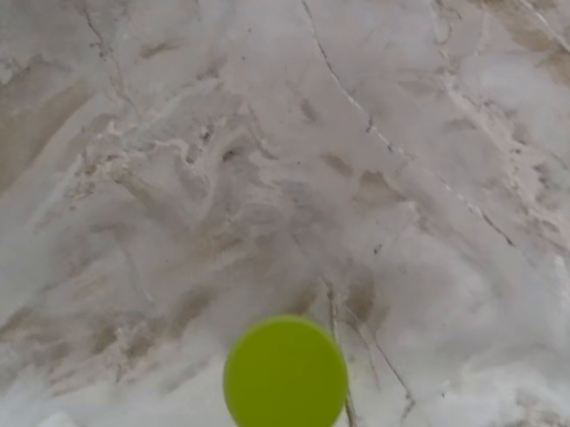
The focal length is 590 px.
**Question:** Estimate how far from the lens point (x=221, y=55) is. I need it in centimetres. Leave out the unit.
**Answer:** 19.3

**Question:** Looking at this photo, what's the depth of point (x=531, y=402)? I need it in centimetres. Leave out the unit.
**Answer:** 17.1

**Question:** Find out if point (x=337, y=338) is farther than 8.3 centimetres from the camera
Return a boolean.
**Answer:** true

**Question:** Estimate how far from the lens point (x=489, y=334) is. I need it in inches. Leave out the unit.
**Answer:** 6.9

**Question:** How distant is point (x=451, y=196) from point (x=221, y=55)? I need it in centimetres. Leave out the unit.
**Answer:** 8.3

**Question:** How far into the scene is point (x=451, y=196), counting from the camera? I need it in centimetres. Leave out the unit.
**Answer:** 18.3

